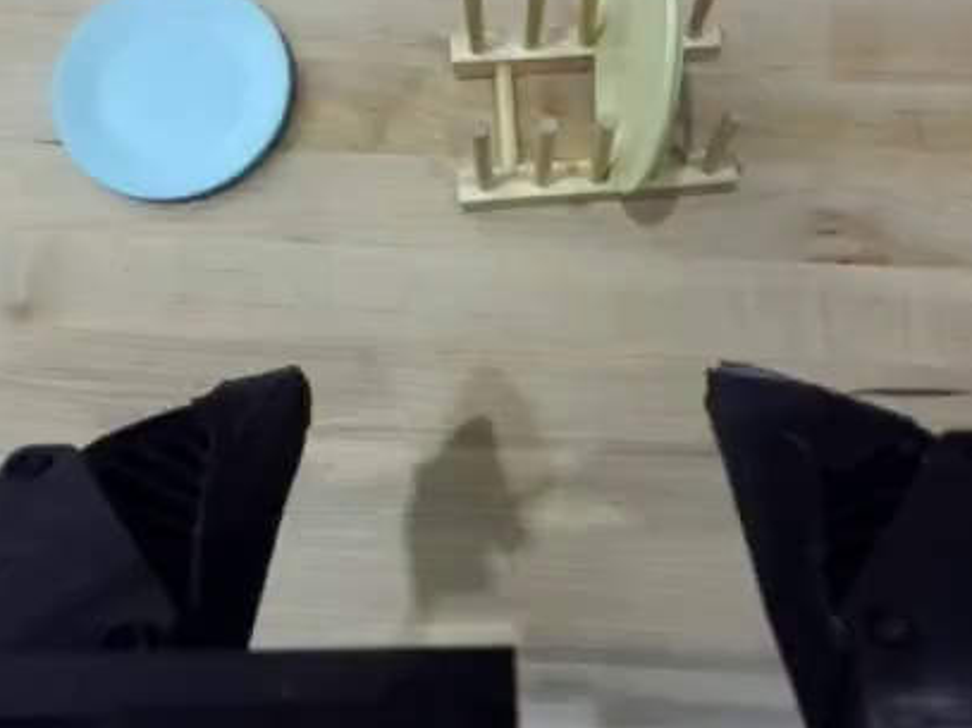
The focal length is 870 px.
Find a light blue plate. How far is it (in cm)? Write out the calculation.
Location: (170, 87)
Opposite edges: (53, 89), (290, 89)
Size in the image = 290 - 53 = 237 px
True size ≈ 11.5 cm
Distance from the camera = focal length · true size / size in the image = 870 · 11.5 / 237 = 42.2 cm
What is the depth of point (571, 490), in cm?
38.2
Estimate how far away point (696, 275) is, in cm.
40.0
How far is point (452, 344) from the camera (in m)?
0.40
